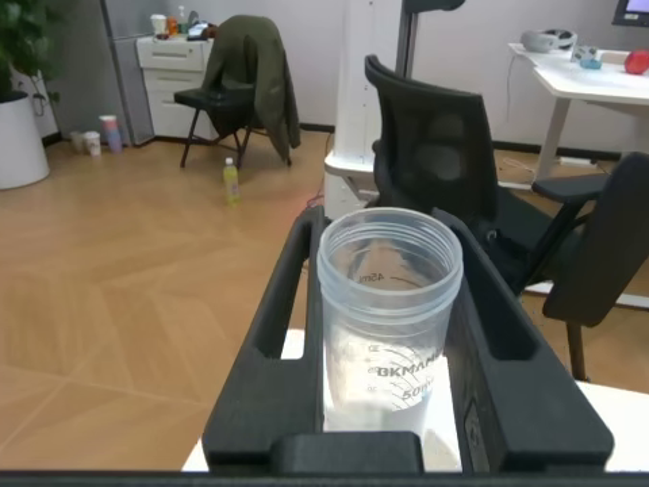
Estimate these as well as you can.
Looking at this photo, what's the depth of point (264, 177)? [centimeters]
237.3 cm
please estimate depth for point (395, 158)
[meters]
1.077 m
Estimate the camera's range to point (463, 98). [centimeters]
65.6 cm
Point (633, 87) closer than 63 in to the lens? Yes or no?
yes
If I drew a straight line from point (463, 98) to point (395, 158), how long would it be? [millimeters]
423 mm
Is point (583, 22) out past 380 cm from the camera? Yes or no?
no
